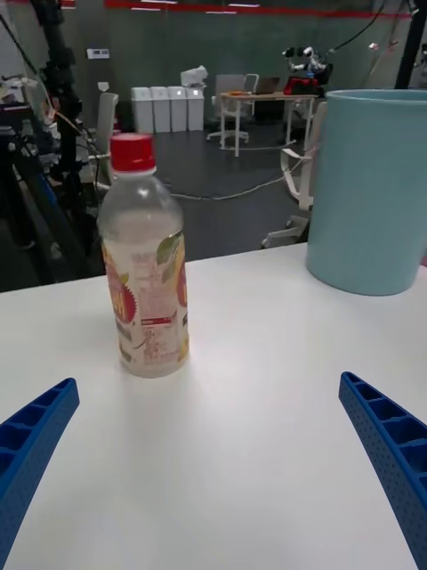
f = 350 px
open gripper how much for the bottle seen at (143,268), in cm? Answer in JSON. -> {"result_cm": 6.5}
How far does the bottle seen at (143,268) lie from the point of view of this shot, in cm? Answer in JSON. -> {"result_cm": 26.7}
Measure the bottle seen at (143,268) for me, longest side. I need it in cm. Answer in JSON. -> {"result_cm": 20.5}
